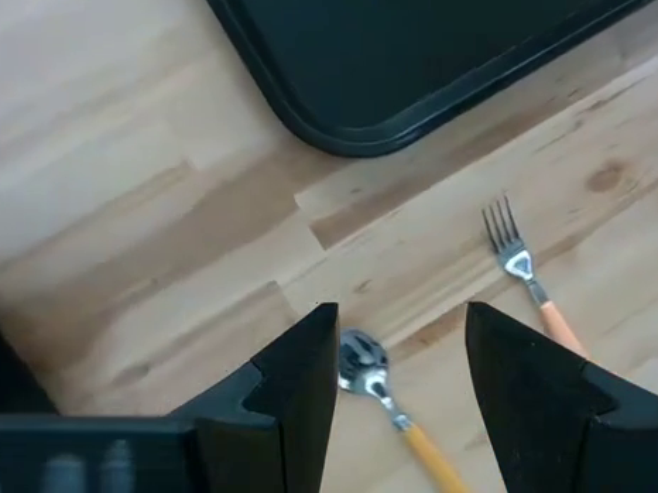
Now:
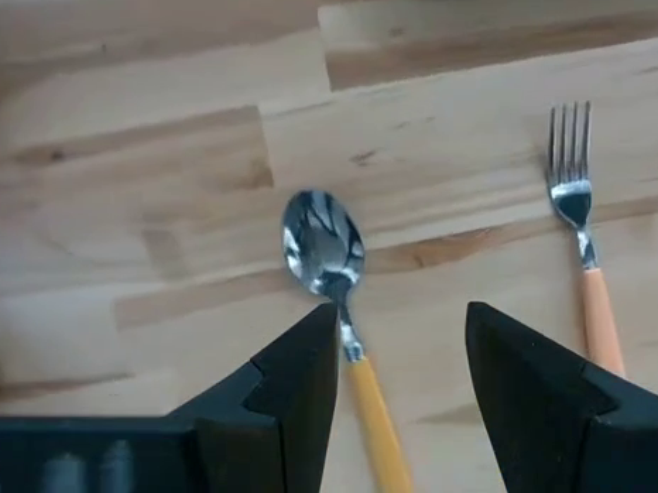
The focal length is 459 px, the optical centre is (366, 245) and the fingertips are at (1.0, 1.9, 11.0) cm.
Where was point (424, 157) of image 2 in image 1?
[404, 270]
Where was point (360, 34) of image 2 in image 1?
[330, 202]
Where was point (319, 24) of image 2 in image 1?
[299, 207]
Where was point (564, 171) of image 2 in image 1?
[503, 242]
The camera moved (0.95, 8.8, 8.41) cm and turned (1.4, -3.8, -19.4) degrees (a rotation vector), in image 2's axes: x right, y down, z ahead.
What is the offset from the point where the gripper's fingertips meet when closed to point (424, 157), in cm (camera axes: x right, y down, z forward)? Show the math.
Same point in image 1: (404, 270)
Lens distortion: small
Corrected for the turn = (404, 270) rotated by (-1.4, 3.8, 19.4) degrees = (422, 298)
Disparity in y = 298 − 157 = 141 px
Pixels from centre = 298 − 245 = 53 px
Depth = (focal length × move down − pixels from centre × move ahead) / disparity = (459 × 8.8 − 53 × 8.41) / 141 = (4039.2 − 445.73) / 141 = 3593.47 / 141 = 25.5 cm
Right of the camera = (x − centre x) × depth / focal length = (424 − 366) × 25.5 / 459 = 3.2 cm
Down from the camera = (y − centre y) × depth / focal length = (157 − 245) × 25.5 / 459 = -4.9 cm
Offset = (right, down, depth) − fingertips = (3.2, -4.9, 25.5) − (1.0, 1.9, 11.0) = (2.2, -6.8, 14.5) cm
Is that point where the fingertips would close? no
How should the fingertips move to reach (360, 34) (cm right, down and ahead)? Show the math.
Same point in image 1: (330, 202)
Lens distortion: small
Corrected for the turn = (330, 202) rotated by (-1.4, 3.8, 19.4) degrees = (374, 209)
Disparity in y = 209 − 34 = 175 px
Pixels from centre = 209 − 245 = -36 px
Depth = (focal length × move down − pixels from centre × move ahead) / disparity = (459 × 8.8 − (-36) × 8.41) / 175 = (4039.2 − (-302.76)) / 175 = 4341.96 / 175 = 24.8 cm
Right of the camera = (x − centre x) × depth / focal length = (360 − 366) × 24.8 / 459 = -0.3 cm
Down from the camera = (y − centre y) × depth / focal length = (34 − 245) × 24.8 / 459 = -11.4 cm
Offset = (right, down, depth) − fingertips = (-0.3, -11.4, 24.8) − (1.0, 1.9, 11.0) = (-1.3, -13.3, 13.8) cm
Is that point where the fingertips would close? no
